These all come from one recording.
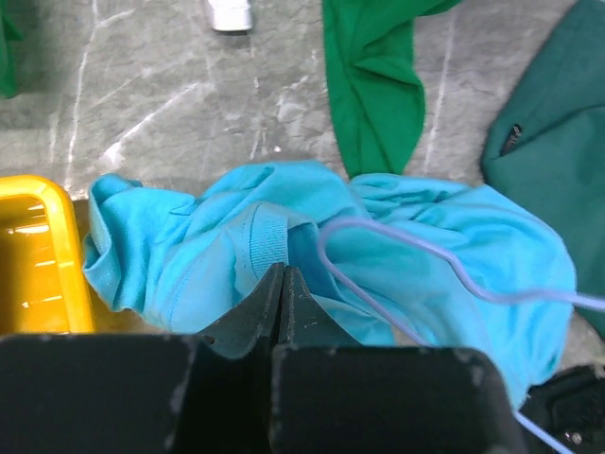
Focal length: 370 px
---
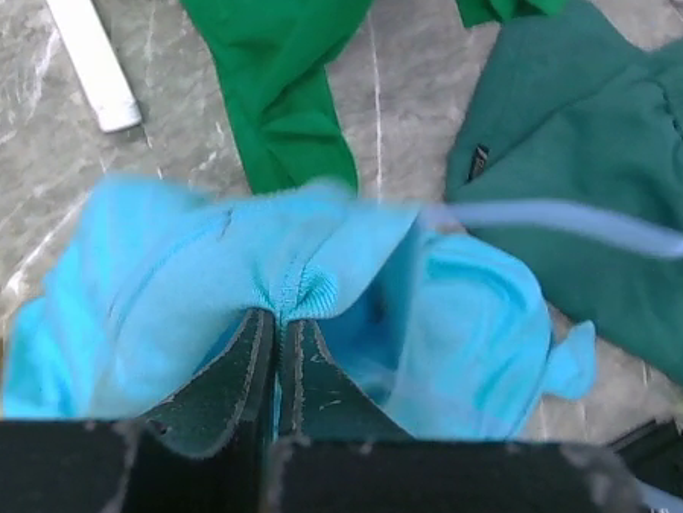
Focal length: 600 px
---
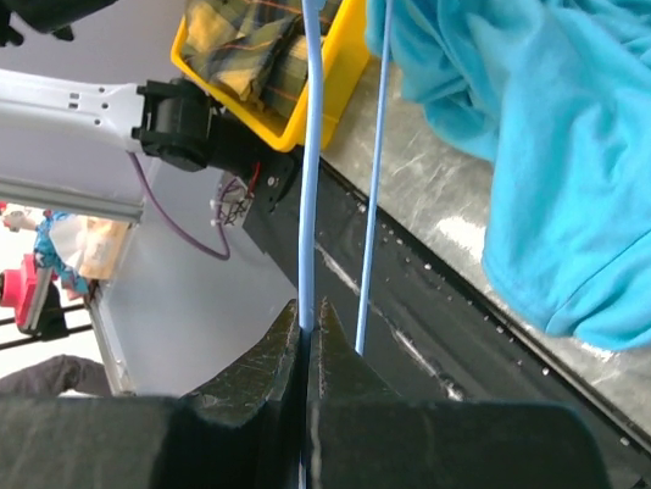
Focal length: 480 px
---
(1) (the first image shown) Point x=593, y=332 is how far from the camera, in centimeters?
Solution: about 39.7 cm
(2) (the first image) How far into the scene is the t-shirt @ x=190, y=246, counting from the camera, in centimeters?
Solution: about 21.4 cm
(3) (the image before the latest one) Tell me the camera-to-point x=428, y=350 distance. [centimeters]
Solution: about 37.5 cm
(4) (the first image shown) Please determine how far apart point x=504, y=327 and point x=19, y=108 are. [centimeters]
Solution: about 38.9 cm
